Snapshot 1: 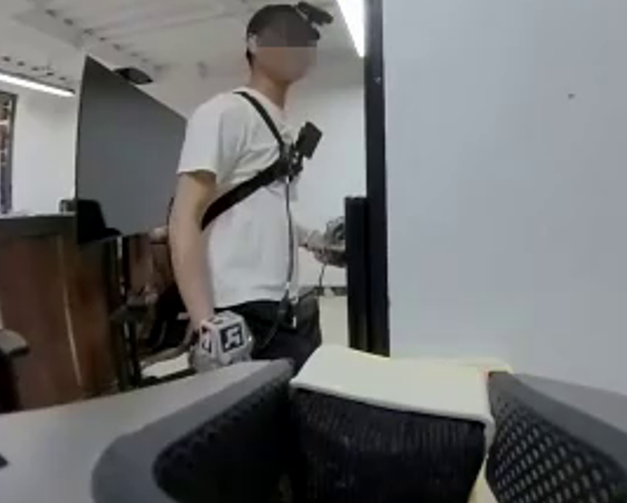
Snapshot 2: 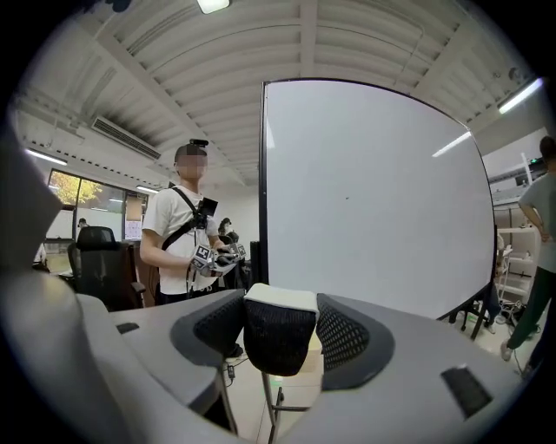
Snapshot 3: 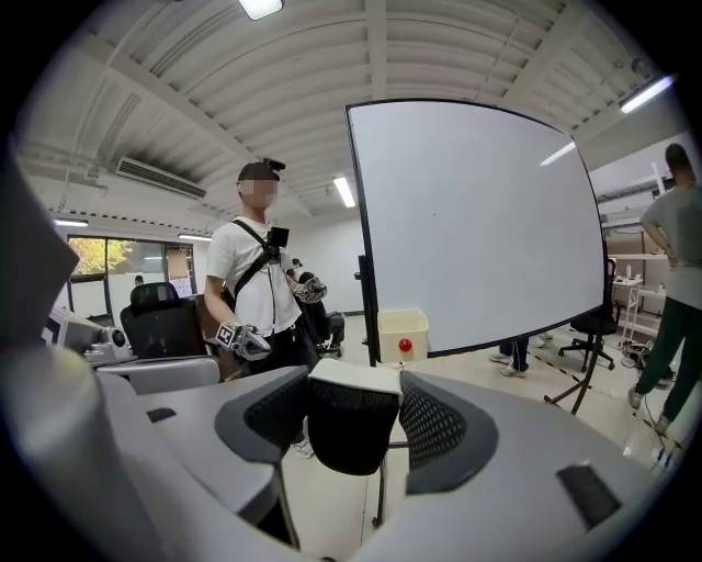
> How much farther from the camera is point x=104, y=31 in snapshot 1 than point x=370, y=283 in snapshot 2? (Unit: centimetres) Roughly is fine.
250
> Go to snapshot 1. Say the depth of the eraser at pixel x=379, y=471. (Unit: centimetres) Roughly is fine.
10
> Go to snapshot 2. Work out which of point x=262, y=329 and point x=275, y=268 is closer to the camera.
point x=262, y=329
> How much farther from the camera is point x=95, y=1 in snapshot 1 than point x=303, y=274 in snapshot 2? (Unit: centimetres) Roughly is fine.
201
